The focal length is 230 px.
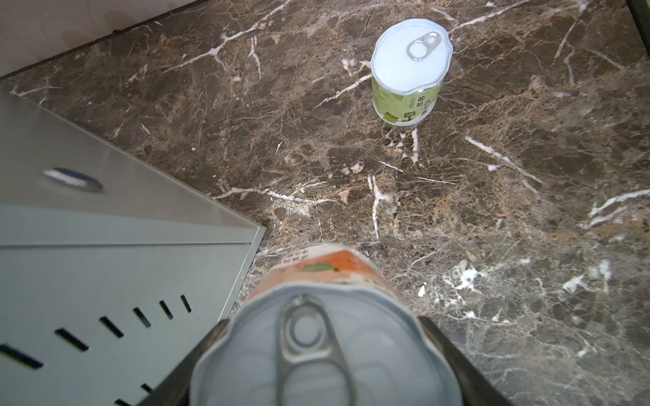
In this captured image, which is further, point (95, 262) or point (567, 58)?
point (567, 58)

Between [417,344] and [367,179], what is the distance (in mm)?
219

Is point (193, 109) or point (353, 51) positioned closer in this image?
point (353, 51)

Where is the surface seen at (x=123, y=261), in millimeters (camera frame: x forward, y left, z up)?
(138, 122, -35)

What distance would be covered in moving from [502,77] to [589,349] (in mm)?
264

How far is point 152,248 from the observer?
6.02 inches

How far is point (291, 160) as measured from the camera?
0.982ft

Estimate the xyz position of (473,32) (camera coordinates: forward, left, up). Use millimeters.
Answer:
(272, -178, 188)

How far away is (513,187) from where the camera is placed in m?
0.238

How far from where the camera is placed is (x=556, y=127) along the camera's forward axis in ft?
0.778

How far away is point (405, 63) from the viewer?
0.725ft

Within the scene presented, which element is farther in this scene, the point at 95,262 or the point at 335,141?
the point at 335,141

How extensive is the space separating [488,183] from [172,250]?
0.302 m

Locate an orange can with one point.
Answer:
[317, 267]

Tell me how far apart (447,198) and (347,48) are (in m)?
0.223

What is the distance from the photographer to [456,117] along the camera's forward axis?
0.261 meters

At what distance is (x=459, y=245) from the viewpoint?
241 mm

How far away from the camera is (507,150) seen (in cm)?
24.4
